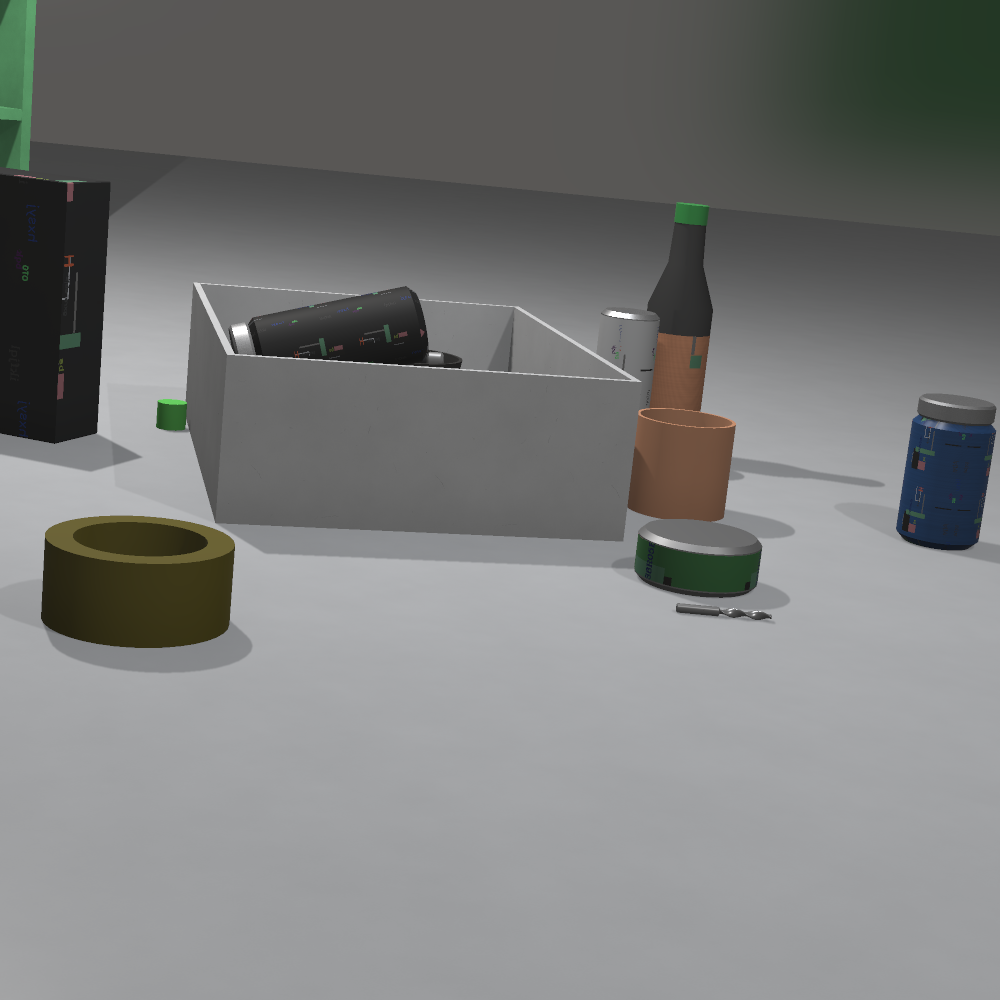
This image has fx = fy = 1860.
Seen from the camera, the bottle at (x=682, y=315) lies at a depth of 1.68 metres.
Seen from the camera, the mug at (x=681, y=464) lies at a depth of 1.45 metres.
Seen from the camera, the can at (x=698, y=558) lies at a depth of 1.24 metres.
Seen from the camera, the jar at (x=947, y=472) lies at a depth of 1.44 metres.
Seen from the camera, point (x=188, y=458) lies at a depth of 1.51 metres.
Seen from the camera, point (x=533, y=500) lies at a depth of 1.36 metres.
